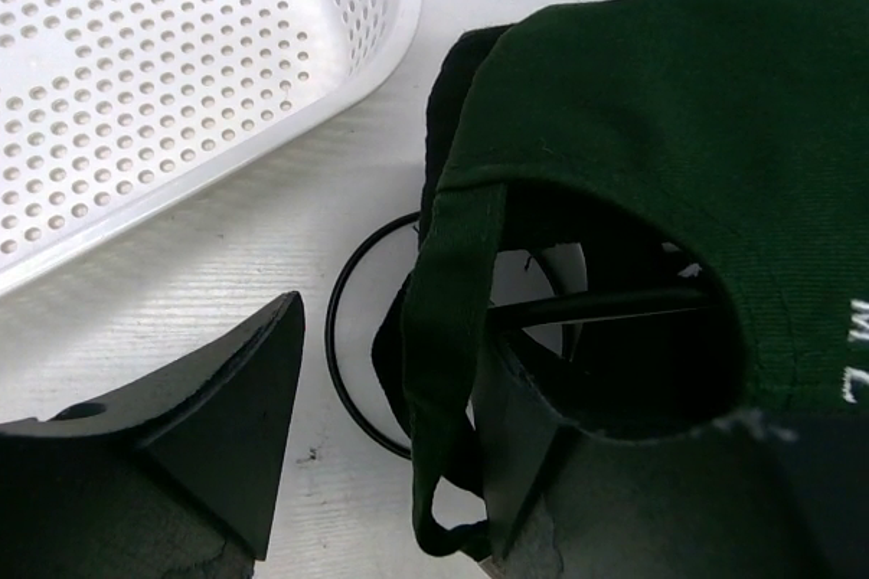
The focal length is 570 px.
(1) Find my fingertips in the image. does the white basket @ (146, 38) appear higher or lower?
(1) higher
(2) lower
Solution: (1)
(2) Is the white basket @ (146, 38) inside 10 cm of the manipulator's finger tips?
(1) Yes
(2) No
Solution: (2)
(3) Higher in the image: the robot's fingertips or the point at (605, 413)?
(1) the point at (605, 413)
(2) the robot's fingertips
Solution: (2)
